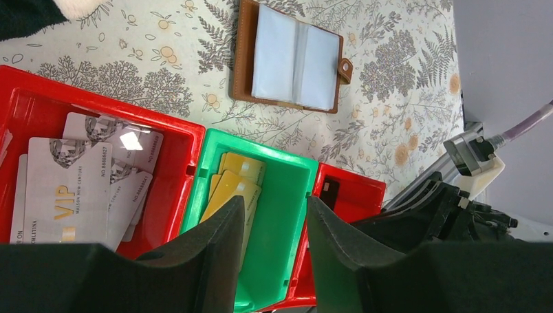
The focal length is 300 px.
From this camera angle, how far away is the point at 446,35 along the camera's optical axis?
0.553m

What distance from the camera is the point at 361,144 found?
0.449 metres

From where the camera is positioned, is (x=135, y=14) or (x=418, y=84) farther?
(x=418, y=84)

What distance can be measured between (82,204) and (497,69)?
76.0 centimetres

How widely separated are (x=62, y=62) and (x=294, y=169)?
0.217m

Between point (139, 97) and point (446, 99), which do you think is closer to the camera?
point (139, 97)

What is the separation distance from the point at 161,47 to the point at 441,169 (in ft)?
1.830

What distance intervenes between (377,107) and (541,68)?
1.232ft

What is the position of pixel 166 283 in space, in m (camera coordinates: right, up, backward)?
(-0.018, -0.021, -0.048)

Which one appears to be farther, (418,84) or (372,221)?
(418,84)

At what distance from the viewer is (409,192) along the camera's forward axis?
0.538 meters

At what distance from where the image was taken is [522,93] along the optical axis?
59.7cm

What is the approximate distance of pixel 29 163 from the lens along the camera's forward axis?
0.219m

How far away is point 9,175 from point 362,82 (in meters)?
0.406

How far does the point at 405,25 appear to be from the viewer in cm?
47.7

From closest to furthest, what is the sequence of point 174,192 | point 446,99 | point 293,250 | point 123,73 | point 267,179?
point 174,192
point 123,73
point 293,250
point 267,179
point 446,99

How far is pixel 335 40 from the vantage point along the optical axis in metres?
0.380

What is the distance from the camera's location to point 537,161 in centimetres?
63.0

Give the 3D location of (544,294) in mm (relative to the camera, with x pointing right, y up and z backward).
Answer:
(28, -14, -30)

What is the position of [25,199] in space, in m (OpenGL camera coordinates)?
(-0.186, -0.032, -0.220)

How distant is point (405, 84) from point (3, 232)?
20.96 inches

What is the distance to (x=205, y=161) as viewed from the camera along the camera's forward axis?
0.227m

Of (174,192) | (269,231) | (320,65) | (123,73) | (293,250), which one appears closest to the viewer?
(174,192)
